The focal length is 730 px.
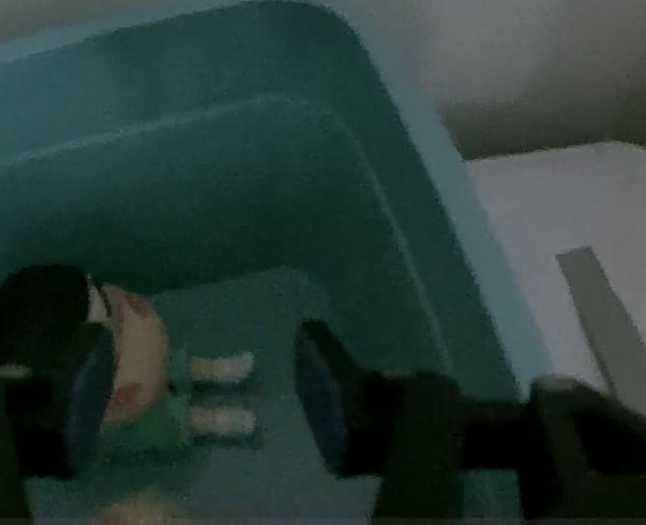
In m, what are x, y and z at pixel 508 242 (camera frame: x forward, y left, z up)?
(0.328, -0.087, 0.008)

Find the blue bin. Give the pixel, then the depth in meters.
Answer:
(414,133), 0.187 meters

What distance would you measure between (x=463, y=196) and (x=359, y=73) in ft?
0.199

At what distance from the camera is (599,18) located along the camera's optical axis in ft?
1.169

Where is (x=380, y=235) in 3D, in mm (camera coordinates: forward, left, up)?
(231, -18, 8)

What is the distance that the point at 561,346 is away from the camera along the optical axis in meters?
0.299

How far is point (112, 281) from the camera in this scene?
1.010 feet

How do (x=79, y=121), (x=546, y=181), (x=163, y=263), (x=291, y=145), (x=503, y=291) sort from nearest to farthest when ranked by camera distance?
(x=503, y=291)
(x=79, y=121)
(x=291, y=145)
(x=163, y=263)
(x=546, y=181)

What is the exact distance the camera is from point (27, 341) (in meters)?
0.230

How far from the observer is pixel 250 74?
0.241 meters

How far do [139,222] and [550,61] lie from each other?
243 millimetres

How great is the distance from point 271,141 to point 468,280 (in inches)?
4.77

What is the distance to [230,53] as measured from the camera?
0.761 feet

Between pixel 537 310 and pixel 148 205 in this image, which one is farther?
pixel 537 310

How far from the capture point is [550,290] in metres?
0.314

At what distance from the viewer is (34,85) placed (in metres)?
0.222

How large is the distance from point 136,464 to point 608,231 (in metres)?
0.242

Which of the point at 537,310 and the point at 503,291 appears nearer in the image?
the point at 503,291
